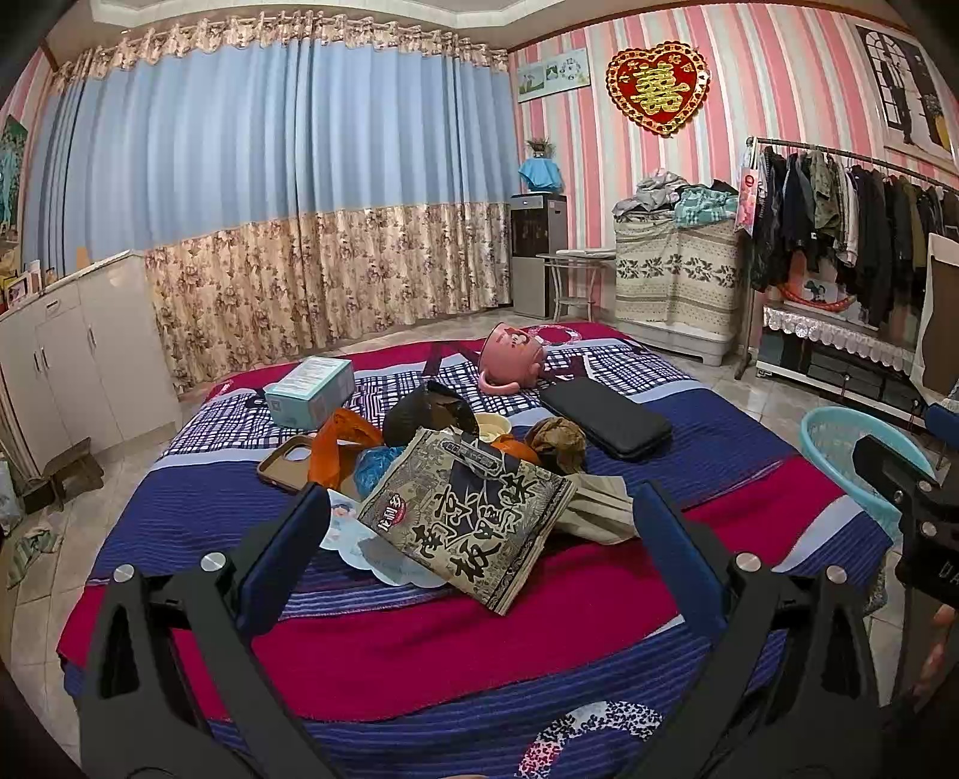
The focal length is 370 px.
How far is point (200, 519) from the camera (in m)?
0.249
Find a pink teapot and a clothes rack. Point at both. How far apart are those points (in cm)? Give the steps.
Pink teapot: at (510, 361), depth ~ 45.8 cm
Clothes rack: at (754, 141), depth ~ 127.4 cm
Gap in the image plane ~ 196.0 cm
Depth gap = 127.4 - 45.8 = 81.6 cm
Total distance = sqrt(gap in the image plane**2 + depth gap**2) = sqrt(196.0**2 + 81.6**2) = 212.3 cm
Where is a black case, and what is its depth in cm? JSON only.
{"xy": [624, 428], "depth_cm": 35.3}
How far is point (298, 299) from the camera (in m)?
2.169
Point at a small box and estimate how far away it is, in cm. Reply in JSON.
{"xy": [301, 401], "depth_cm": 38.6}
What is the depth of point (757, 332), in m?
1.769
